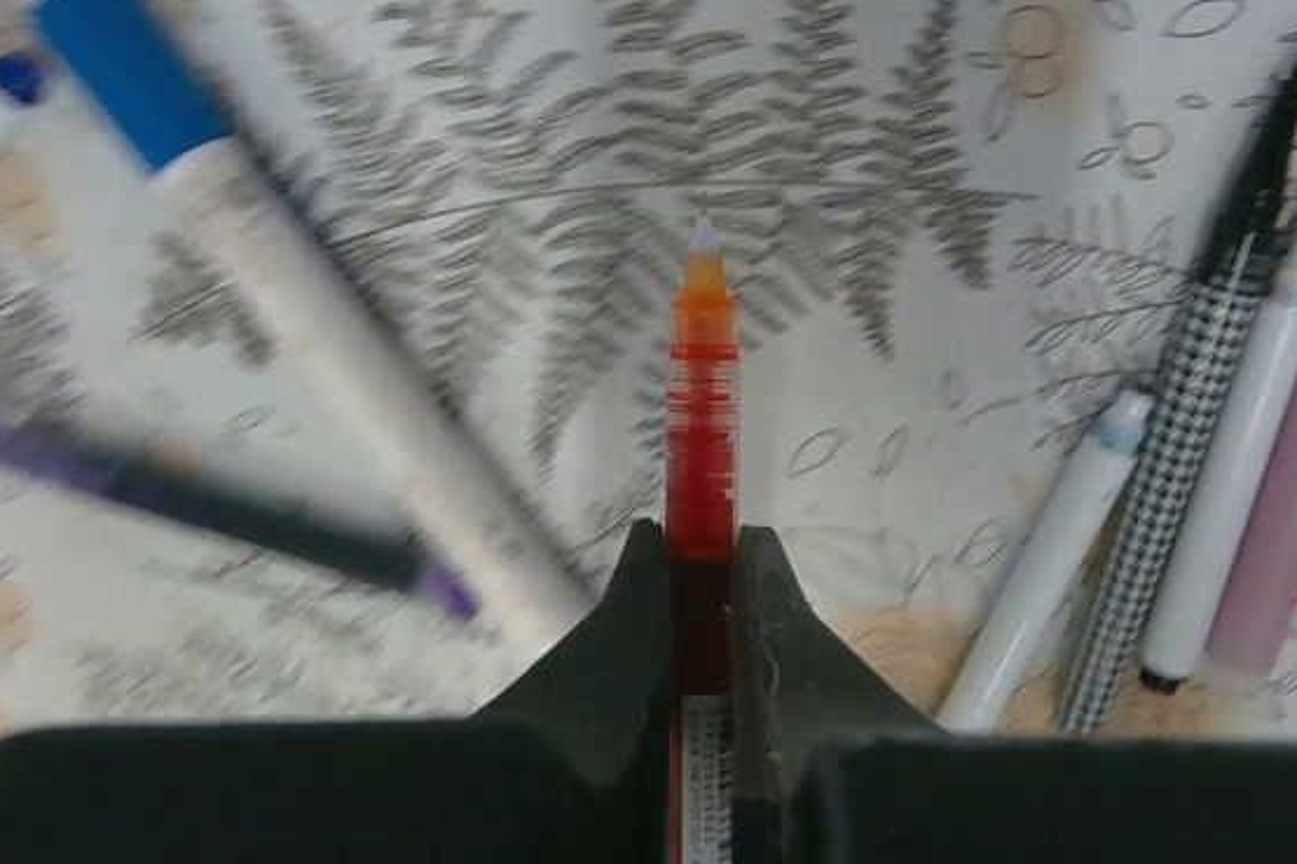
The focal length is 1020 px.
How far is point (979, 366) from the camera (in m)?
0.170
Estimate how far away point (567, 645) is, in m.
0.098
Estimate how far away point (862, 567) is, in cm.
18.7
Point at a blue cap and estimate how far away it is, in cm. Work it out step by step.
Position in the image: (97, 22)
Opposite edges: (94, 98), (169, 41)
Size in pixels = sqrt((169 - 94)^2 + (98 - 41)^2) = 94 px
Real size ≈ 1.5 cm
Depth = focal length * real size / size in pixels = 1020 * 1.5 / 94 = 16.3 cm
